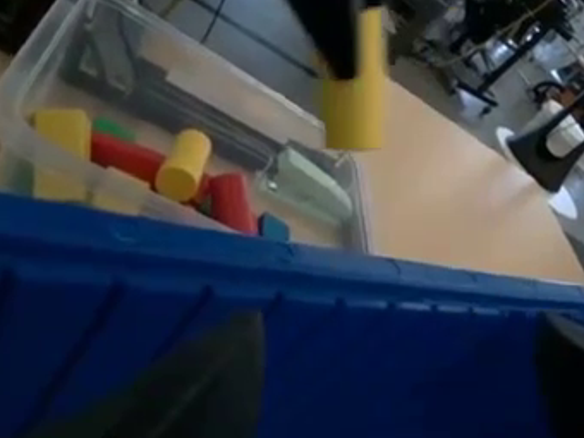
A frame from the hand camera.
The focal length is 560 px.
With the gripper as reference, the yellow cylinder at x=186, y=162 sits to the left.
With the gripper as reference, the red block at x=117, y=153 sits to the left.
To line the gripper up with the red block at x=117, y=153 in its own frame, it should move 17.8 cm to the left and 2.9 cm down.
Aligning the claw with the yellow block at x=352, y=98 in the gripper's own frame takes 0.7 cm to the left and 2.7 cm up.
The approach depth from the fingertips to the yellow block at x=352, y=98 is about 16.0 cm.
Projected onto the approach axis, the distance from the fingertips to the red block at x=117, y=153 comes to 30.6 cm.
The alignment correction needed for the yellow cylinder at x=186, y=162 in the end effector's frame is 12.8 cm to the left and 3.5 cm down.
